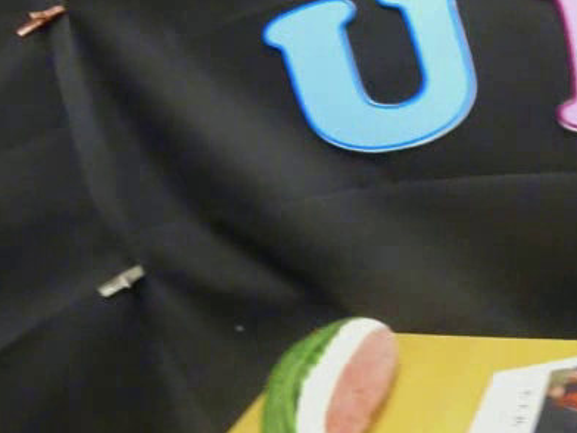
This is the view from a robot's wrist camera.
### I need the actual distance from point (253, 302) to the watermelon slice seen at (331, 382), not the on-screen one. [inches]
18.5

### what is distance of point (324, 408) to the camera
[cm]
53.3

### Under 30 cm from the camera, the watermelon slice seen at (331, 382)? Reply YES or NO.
NO.

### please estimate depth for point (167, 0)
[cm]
90.2

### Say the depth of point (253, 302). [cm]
101.5

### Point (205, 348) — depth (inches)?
42.8

